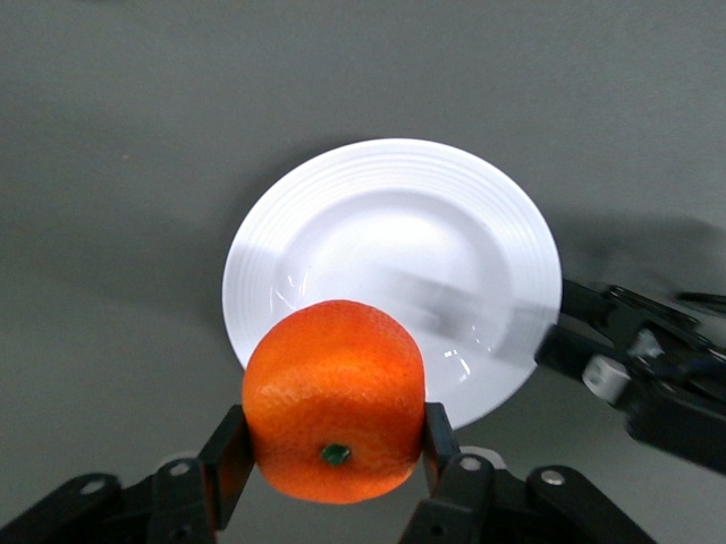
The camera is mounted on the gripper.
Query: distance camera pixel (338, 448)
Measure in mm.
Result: 134 millimetres
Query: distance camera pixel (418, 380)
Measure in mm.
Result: 145 millimetres
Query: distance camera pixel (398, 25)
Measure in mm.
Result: 255 millimetres
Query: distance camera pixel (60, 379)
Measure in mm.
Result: 346 millimetres
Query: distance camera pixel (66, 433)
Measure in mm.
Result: 367 millimetres
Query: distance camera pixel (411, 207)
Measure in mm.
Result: 283 millimetres
